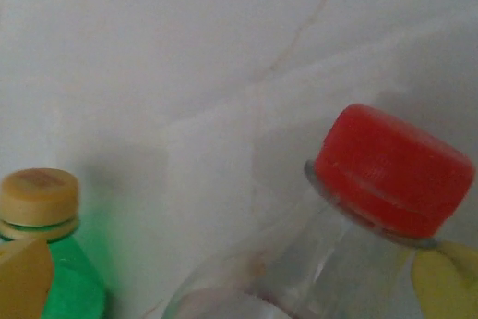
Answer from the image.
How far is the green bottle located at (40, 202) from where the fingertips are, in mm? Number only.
84
